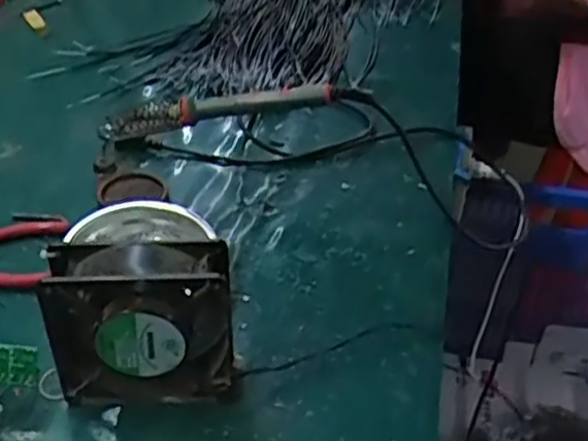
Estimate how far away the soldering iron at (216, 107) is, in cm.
66.5
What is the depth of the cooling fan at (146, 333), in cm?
49.6
